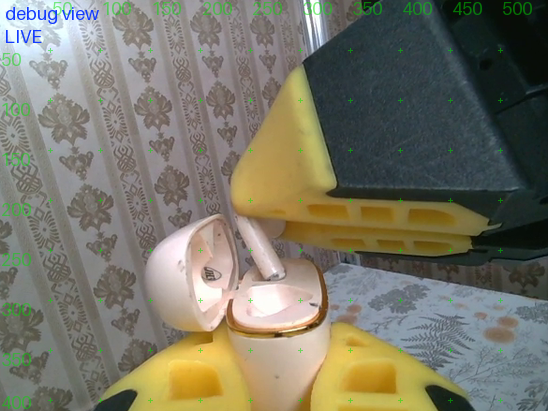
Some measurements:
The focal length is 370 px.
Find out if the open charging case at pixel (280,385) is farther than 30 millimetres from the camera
yes

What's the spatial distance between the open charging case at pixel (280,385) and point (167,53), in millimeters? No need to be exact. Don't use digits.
six hundred seventy-four millimetres

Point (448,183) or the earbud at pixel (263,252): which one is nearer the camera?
point (448,183)

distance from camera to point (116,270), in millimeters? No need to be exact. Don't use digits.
five hundred ninety-six millimetres

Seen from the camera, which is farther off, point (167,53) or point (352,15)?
point (352,15)

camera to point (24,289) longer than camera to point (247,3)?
no

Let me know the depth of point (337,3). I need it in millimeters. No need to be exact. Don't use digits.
eight hundred nineteen millimetres

